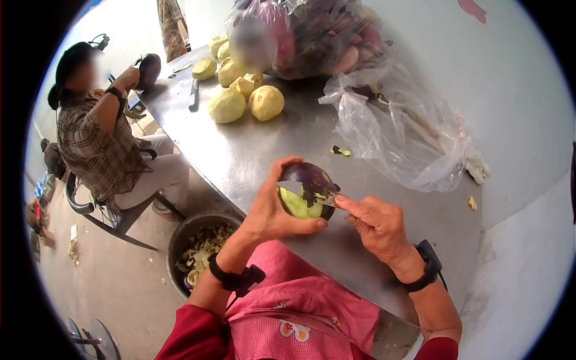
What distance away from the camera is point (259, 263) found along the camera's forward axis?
17.61 inches

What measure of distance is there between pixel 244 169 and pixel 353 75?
0.360 m

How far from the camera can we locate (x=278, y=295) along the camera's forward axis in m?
0.389

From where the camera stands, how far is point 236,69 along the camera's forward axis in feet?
1.499

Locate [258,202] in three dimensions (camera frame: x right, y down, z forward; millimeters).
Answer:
(-66, 27, 253)

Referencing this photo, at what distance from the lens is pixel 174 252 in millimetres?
809

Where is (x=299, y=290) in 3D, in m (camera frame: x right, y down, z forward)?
(-0.014, 0.281, 0.430)

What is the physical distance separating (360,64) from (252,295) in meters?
0.685

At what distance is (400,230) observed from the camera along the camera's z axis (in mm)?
220

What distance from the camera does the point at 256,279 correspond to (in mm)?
303

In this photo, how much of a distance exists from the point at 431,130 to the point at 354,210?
1.590ft

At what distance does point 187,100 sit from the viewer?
0.456 meters

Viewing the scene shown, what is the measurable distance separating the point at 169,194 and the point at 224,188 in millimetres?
731

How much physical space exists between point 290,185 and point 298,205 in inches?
1.30

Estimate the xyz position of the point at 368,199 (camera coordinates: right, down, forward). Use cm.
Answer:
(9.1, 2.2, 25.7)

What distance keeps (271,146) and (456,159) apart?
497 millimetres

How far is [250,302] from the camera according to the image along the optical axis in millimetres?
367

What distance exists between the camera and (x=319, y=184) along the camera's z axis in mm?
244
